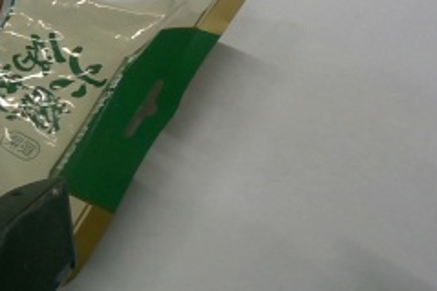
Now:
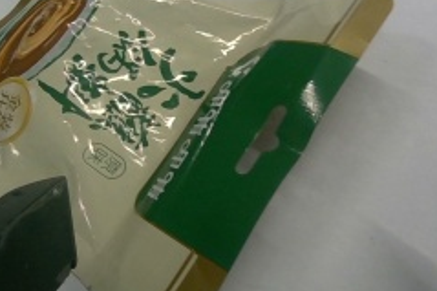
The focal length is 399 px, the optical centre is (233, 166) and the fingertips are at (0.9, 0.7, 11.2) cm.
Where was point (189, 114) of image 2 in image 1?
[94, 99]
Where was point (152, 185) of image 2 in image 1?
[61, 160]
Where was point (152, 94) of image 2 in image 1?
[63, 86]
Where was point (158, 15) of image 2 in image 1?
[65, 18]
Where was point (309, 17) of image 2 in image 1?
[187, 8]
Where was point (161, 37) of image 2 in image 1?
[69, 37]
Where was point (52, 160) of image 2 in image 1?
out of view
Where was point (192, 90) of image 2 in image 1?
[98, 80]
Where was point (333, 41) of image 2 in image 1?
[201, 24]
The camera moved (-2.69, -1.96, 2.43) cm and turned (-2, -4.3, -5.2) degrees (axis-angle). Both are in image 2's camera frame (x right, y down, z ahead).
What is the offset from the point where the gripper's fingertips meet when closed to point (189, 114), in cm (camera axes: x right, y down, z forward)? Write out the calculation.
Same point in image 1: (94, 99)
Lens distortion: small
With the camera's turn undone = (94, 99) rotated by (2, 4.3, 5.2) degrees = (133, 75)
Shift in x = 133 - 189 = -56 px
Pixels from centre = 133 - 233 = -100 px
Depth = (focal length · move right - pixels from centre · move ahead) / shift = (399 · (-2.69) - (-100) · 2.43) / (-56) = (-1073.31 - (-243)) / (-56) = -830.31 / (-56) = 14.8 cm
Right of the camera = (x - centre x) · depth / focal length = (189 - 233) · 14.8 / 399 = -1.6 cm
Down from the camera = (y - centre y) · depth / focal length = (114 - 166) · 14.8 / 399 = -1.9 cm
From the fingertips = (right, down, depth) - fingertips = (-1.6, -1.9, 14.8) - (0.9, 0.7, 11.2) = (-2.5, -2.6, 3.6) cm
Would the fingertips close on that exact spot? no
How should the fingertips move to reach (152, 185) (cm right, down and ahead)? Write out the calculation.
Same point in image 1: (61, 160)
Lens distortion: small
With the camera's turn undone = (61, 160) rotated by (2, 4.3, 5.2) degrees = (97, 133)
Shift in x = 97 - 152 = -55 px
Pixels from centre = 97 - 233 = -136 px
Depth = (focal length · move right - pixels from centre · move ahead) / shift = (399 · (-2.69) - (-136) · 2.43) / (-55) = (-1073.31 - (-330.48)) / (-55) = -742.83 / (-55) = 13.5 cm
Right of the camera = (x - centre x) · depth / focal length = (152 - 233) · 13.5 / 399 = -2.7 cm
Down from the camera = (y - centre y) · depth / focal length = (185 - 166) · 13.5 / 399 = 0.6 cm
From the fingertips = (right, down, depth) - fingertips = (-2.7, 0.6, 13.5) - (0.9, 0.7, 11.2) = (-3.6, -0.1, 2.3) cm
Would the fingertips close on that exact spot? no
